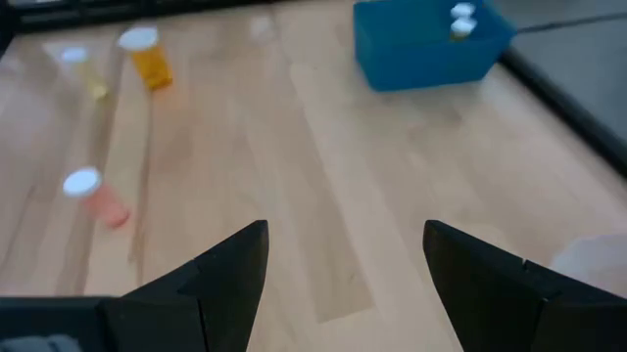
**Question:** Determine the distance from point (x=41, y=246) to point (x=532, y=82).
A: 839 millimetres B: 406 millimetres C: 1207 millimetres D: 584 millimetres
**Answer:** D

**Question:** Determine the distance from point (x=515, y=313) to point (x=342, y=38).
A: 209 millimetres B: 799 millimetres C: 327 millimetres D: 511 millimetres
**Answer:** D

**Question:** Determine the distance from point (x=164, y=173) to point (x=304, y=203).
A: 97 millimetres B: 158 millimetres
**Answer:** B

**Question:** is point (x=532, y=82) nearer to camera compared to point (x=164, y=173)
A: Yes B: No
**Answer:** B

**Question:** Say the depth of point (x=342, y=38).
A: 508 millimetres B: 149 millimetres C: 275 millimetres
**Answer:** A

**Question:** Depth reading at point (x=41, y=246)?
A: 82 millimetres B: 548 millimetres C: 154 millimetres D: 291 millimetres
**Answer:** D

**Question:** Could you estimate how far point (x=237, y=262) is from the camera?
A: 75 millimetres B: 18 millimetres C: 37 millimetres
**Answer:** A

